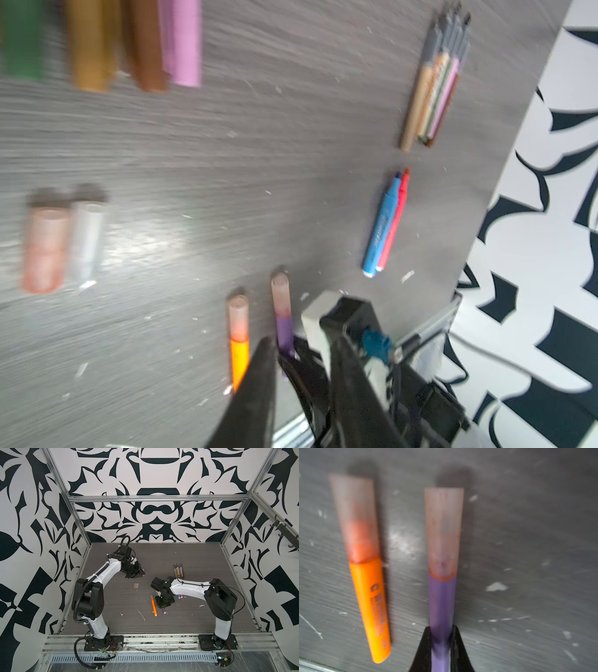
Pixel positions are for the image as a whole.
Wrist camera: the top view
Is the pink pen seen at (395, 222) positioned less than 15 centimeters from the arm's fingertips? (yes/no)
No
